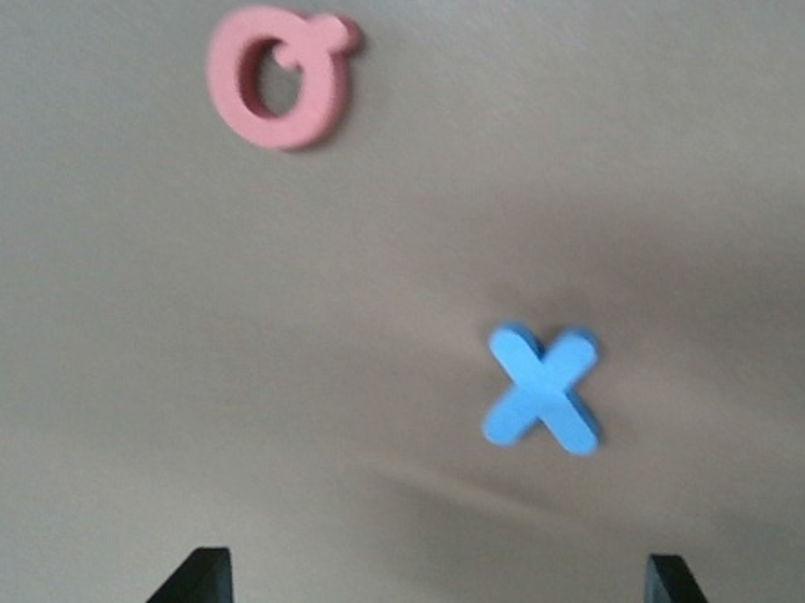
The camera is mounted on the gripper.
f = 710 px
Question: If detections are sorted by top-left-origin y in ascending order, which comes first, the small blue foam letter at (x=541, y=395) or the pink letter at (x=316, y=46)?
Answer: the pink letter

Question: If the pink letter at (x=316, y=46) tows the small blue foam letter at (x=541, y=395) behind it, which way is the pair heading in the image, left or right?
Answer: left

Question: If the camera image were flipped horizontally, on which side of the small blue foam letter at (x=541, y=395) would the pink letter at (x=316, y=46) appear, right or left?
Answer: right

